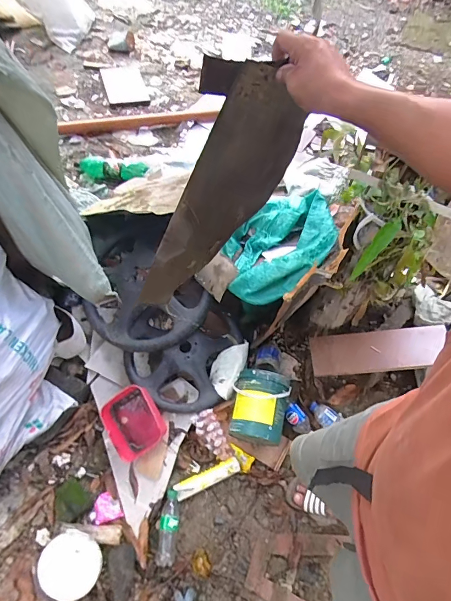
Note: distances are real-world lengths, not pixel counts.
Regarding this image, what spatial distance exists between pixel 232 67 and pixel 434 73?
92.58 inches

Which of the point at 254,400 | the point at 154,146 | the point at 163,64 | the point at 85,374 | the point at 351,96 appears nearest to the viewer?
the point at 351,96

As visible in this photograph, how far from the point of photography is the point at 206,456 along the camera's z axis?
129.4 centimetres

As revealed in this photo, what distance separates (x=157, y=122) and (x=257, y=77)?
170.9 cm

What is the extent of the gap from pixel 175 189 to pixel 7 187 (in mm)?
708

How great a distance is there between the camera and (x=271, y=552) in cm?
116.1

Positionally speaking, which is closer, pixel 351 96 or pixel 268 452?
pixel 351 96

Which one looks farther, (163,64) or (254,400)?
(163,64)

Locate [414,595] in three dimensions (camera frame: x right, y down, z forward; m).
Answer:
(0.148, 0.230, 0.297)

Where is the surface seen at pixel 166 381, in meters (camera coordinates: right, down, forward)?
(-0.204, 0.282, 1.331)

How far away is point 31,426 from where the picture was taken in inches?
45.81

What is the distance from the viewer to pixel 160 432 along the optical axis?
4.100 feet

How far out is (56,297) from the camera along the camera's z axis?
52.85 inches

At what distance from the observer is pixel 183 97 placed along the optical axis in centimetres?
225.5

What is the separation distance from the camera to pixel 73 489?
1.222m

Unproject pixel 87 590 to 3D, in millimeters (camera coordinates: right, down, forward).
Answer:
(-390, 823, 1096)

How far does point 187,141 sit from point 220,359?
125.6 cm

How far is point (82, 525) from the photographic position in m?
1.152

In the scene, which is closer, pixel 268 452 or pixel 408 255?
pixel 408 255

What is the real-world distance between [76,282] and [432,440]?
88.1cm

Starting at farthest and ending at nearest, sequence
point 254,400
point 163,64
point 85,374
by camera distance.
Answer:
point 163,64 > point 85,374 > point 254,400

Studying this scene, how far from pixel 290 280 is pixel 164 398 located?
0.594m

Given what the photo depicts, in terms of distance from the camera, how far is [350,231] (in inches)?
43.25
